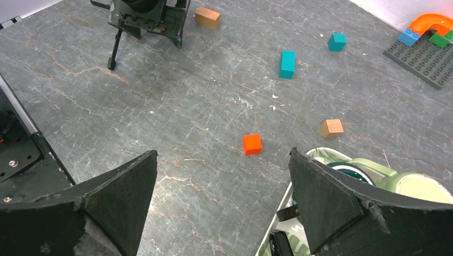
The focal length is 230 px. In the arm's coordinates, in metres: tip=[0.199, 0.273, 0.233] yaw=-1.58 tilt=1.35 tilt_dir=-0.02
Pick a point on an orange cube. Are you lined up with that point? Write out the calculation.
Orange cube: pixel (252, 144)
Where the gripper would land if lowered straight down: (219, 205)
Error right in the image ≈ 0.051 m
Error up in the image ≈ 0.090 m
Image right, in the arm's axes = (cos(yaw), sin(yaw)) = (cos(-1.58), sin(-1.58)) = (-0.009, -1.000)
Image up, in the arm's axes = (-sin(yaw), cos(yaw)) = (1.000, -0.009)
Move = error right · image right + error up · image up = 0.051 · (-0.009, -1.000) + 0.090 · (1.000, -0.009) = (0.090, -0.052) m
Goal = tip + move = (0.199, 0.273) + (0.090, -0.052) = (0.289, 0.221) m
Length of the move = √(0.090² + (-0.052)²) = 0.104 m
Lined up (within 0.02 m)? 0.104 ≥ 0.02, so no
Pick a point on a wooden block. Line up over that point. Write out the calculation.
Wooden block: pixel (207, 16)
Where the gripper would land if lowered straight down: (219, 205)
Error right in the image ≈ -0.031 m
Error up in the image ≈ 0.378 m
Image right, in the arm's axes = (cos(yaw), sin(yaw)) = (cos(-1.58), sin(-1.58)) = (-0.009, -1.000)
Image up, in the arm's axes = (-sin(yaw), cos(yaw)) = (1.000, -0.009)
Move = error right · image right + error up · image up = -0.031 · (-0.009, -1.000) + 0.378 · (1.000, -0.009) = (0.378, 0.028) m
Goal = tip + move = (0.199, 0.273) + (0.378, 0.028) = (0.577, 0.301) m
Length of the move = √(0.378² + 0.028²) = 0.379 m
Lined up to begin with (within 0.02 m)? 0.379 ≥ 0.02, so no
